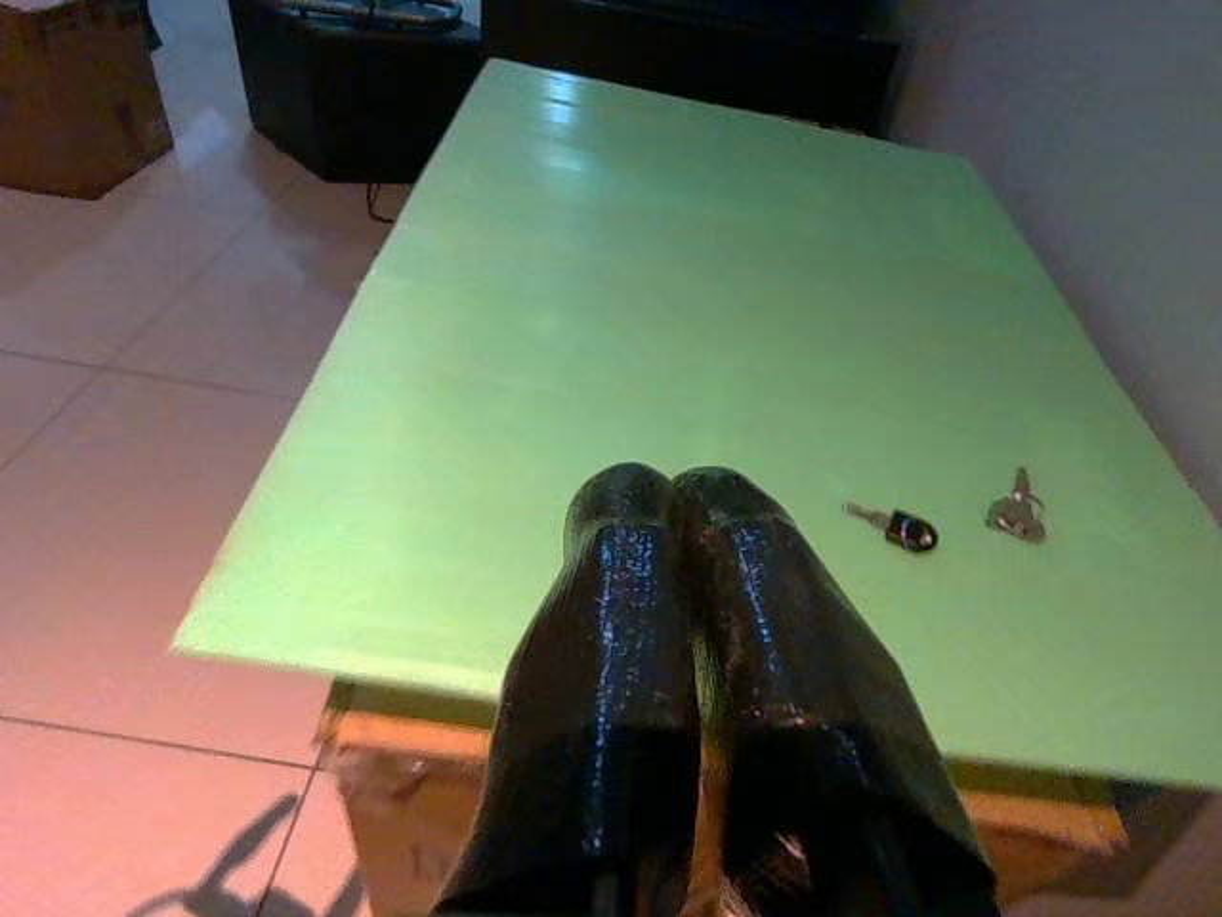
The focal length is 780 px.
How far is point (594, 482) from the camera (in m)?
0.101
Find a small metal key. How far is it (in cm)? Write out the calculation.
Location: (902, 526)
Edges: (847, 506), (937, 544)
Size in pixels = √((937 - 847)² + (544 - 506)²) = 98 px
Actual size ≈ 4.0 cm
Distance from the camera = focal length · actual size / size in pixels = 780 · 4.0 / 98 = 31.8 cm
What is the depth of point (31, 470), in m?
0.956
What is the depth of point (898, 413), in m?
0.401
